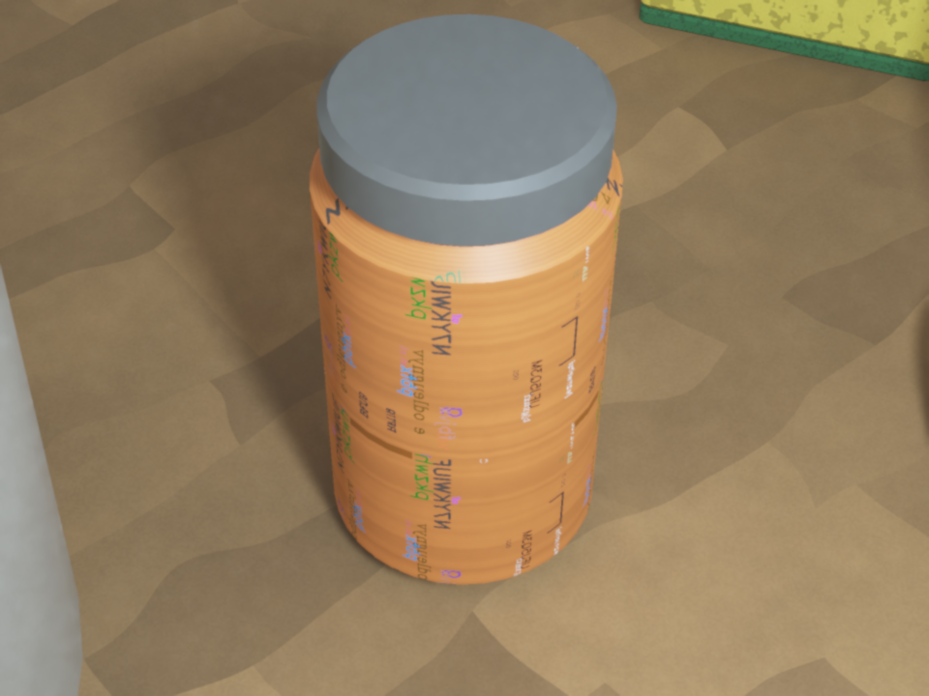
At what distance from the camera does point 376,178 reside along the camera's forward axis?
291mm

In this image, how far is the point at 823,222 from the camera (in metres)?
0.463

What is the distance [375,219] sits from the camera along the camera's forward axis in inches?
11.74

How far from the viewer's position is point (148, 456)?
0.400 m

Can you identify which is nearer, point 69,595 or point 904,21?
point 69,595

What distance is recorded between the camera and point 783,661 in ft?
1.180

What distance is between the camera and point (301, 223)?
46.1 cm

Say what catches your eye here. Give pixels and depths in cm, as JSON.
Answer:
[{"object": "jar", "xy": [464, 290], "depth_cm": 30.0}]

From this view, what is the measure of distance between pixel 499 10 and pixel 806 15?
0.101 metres

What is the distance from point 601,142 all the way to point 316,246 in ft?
0.205

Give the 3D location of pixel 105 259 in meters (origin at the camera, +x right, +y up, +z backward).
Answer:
(-0.100, 0.025, -0.450)

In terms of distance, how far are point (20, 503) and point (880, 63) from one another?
0.324 m

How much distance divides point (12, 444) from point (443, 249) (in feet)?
0.282

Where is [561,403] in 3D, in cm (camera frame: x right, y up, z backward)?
(2.0, -1.2, -33.4)

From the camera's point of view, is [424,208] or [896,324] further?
[896,324]

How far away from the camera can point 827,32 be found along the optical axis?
1.671 feet

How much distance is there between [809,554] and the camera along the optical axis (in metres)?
0.380

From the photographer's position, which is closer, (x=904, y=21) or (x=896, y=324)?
(x=896, y=324)
